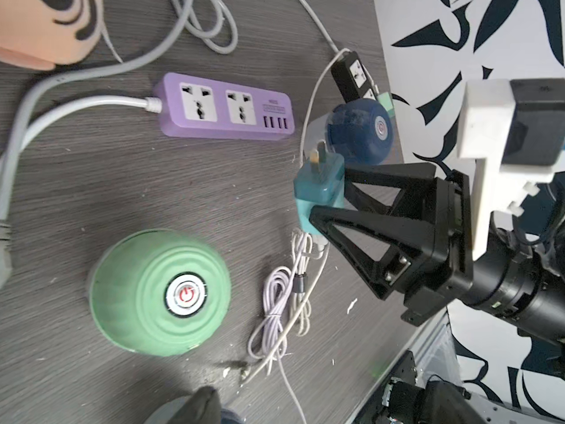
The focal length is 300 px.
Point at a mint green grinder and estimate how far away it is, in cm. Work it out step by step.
Location: (159, 285)
Edges: (88, 279), (228, 304)
Apparent span = √((228 − 88)² + (304 − 279)²) = 142 px
True span ≈ 9.6 cm
Distance from the camera = focal length × true span / apparent span = 300 × 9.6 / 142 = 20.3 cm
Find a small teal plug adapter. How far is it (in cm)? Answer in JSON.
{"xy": [319, 181], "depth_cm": 19.6}
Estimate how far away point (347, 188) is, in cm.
23.1
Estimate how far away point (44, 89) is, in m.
0.23
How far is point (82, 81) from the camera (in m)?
0.26
